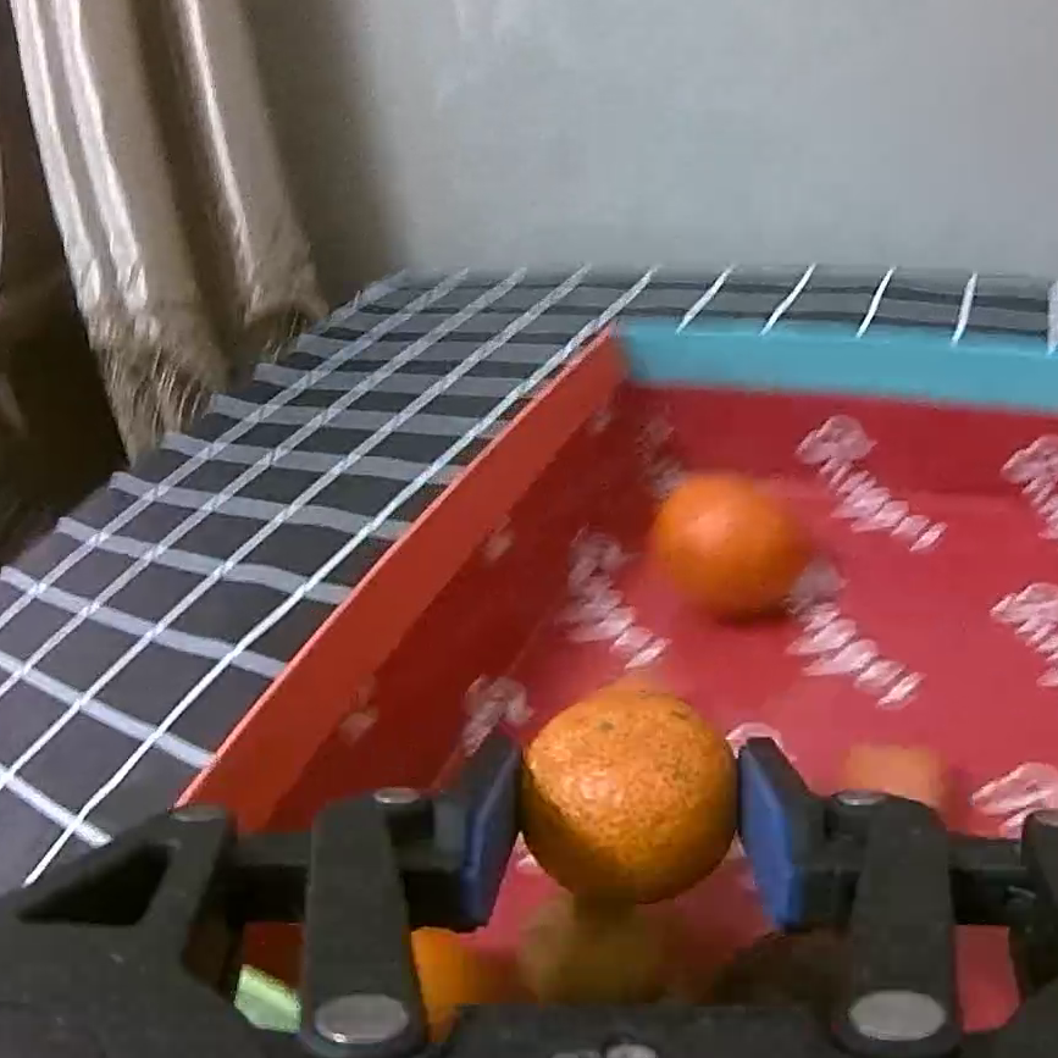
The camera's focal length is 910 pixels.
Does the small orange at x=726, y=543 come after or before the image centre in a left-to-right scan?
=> After.
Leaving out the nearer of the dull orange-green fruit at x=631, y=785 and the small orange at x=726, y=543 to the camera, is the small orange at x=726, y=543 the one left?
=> Yes.
